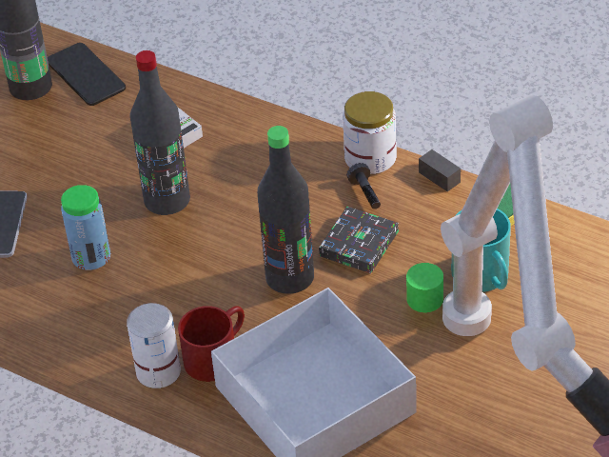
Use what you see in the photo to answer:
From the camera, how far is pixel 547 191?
392.5cm

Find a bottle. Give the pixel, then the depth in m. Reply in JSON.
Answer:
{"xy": [284, 219], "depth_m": 2.572}

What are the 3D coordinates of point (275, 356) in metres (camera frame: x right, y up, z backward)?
(-0.043, -0.190, -2.597)

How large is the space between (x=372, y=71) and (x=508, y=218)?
1550mm

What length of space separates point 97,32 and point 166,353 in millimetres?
2029

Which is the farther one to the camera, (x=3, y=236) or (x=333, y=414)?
(x=3, y=236)

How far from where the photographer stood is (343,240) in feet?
8.965

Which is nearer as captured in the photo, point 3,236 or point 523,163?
point 523,163

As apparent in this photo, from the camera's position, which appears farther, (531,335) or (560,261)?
(560,261)

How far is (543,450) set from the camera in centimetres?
245.5

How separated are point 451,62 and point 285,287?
5.569 ft

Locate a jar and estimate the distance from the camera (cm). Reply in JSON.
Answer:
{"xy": [369, 131], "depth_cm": 279.3}

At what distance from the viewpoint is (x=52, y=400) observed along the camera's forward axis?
357.4 centimetres

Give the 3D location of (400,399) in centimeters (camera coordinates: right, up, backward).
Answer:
(13.5, -24.1, -246.7)

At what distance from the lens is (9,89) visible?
9.997ft

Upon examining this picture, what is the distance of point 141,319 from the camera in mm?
2503

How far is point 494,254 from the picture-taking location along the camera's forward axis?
260.8 centimetres

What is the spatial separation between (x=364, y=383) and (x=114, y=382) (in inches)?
14.58

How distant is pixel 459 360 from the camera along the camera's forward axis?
101.50 inches
